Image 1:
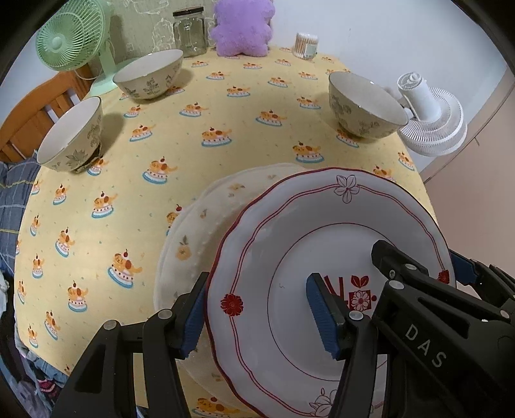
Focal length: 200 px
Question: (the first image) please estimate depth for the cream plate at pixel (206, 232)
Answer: 0.140 m

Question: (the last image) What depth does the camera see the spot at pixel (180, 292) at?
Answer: 0.123 m

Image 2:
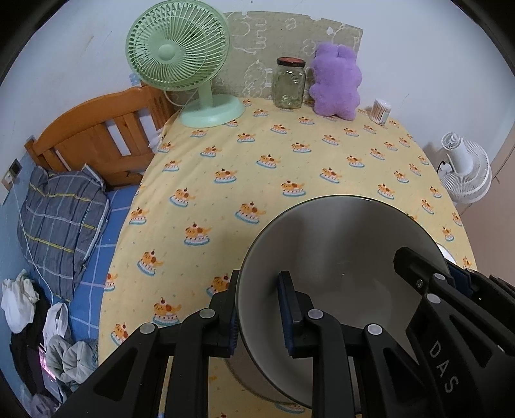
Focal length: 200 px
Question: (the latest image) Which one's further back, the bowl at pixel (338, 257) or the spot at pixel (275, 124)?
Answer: the spot at pixel (275, 124)

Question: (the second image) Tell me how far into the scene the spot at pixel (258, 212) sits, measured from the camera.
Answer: 0.288 m

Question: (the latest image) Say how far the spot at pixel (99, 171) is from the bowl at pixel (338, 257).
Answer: 1.001 m

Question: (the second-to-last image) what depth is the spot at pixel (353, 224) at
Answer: 0.132 m

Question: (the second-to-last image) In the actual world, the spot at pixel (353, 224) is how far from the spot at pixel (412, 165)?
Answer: 0.240 m

